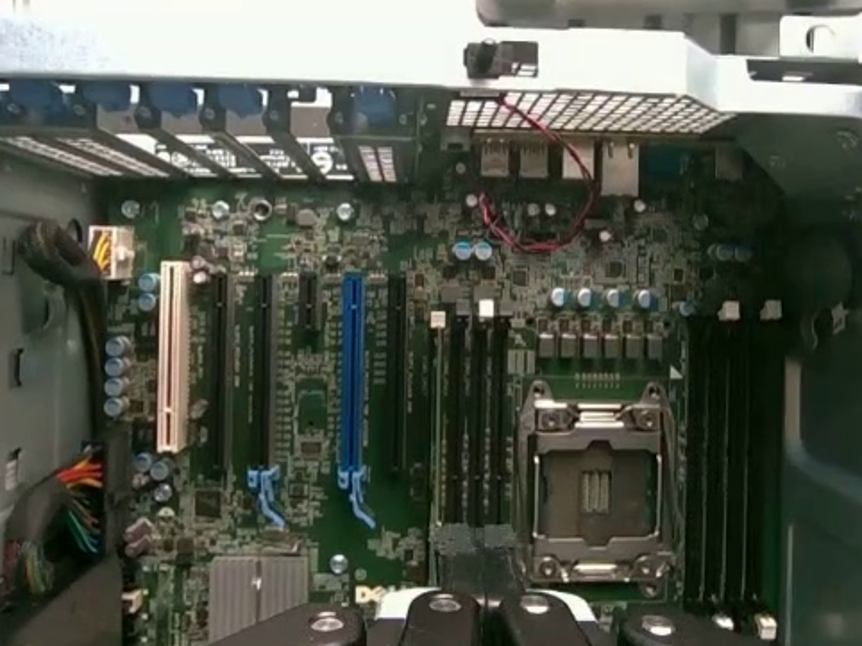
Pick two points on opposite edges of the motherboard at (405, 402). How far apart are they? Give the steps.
Actual size: about 28.2 cm
Opposite edges: (131, 427), (721, 375)
Apparent size = sqrt((721 - 131)^2 + (427 - 375)^2) = 592 px
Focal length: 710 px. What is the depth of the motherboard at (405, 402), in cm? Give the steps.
Distance = focal length * actual size / apparent size = 710 * 28.2 / 592 = 33.8 cm
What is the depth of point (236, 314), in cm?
33.4
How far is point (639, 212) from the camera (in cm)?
33.1
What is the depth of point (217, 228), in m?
0.334
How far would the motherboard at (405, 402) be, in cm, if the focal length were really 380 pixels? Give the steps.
Distance = focal length * actual size / apparent size = 380 * 28.2 / 592 = 18.1 cm
